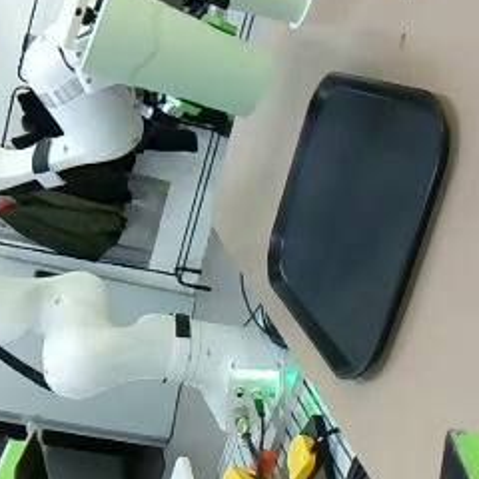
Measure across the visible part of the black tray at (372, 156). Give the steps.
Real size: about 26.6 cm
Edge pixels: (315, 346), (393, 84)
Apparent size = sqrt((393 - 315)^2 + (346 - 84)^2) = 273 px
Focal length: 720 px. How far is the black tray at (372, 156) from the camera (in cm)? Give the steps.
Depth = focal length * real size / apparent size = 720 * 26.6 / 273 = 70.2 cm
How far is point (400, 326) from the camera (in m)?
0.58
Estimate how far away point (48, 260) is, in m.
4.48
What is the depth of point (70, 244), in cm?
440.2
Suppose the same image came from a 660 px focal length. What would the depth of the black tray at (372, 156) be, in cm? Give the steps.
Depth = focal length * real size / apparent size = 660 * 26.6 / 273 = 64.3 cm
